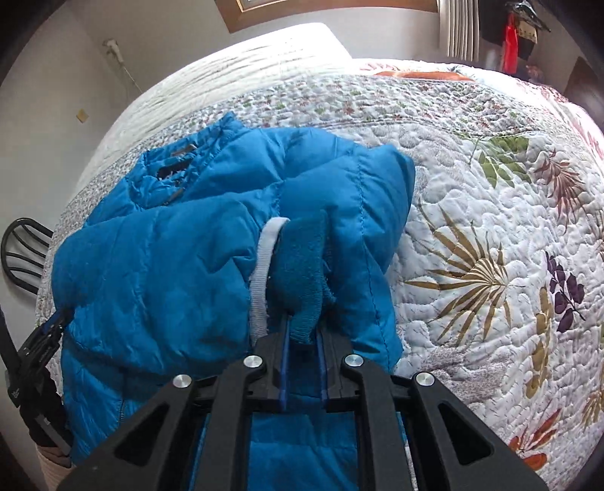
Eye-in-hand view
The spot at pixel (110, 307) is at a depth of 128 millimeters.
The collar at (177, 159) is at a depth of 256 millimeters.
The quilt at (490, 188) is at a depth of 167 millimeters.
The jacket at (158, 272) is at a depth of 131 millimeters.
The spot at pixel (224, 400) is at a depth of 55 millimeters.
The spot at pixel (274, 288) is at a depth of 113 millimeters.
